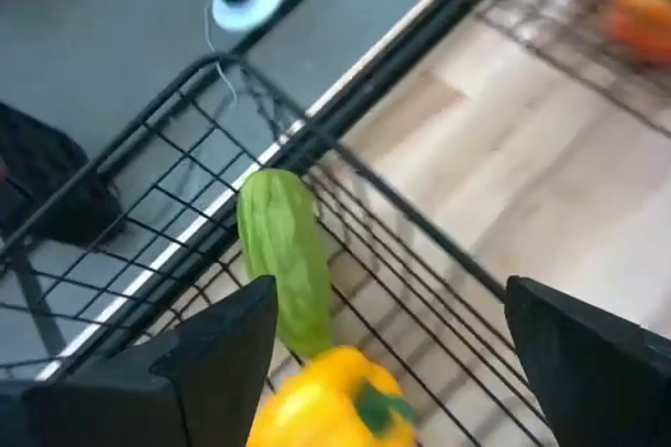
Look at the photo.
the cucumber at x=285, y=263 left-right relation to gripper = left
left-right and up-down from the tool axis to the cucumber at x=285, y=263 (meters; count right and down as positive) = -0.053, 0.054
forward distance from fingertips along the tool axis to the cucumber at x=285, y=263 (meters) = 0.129
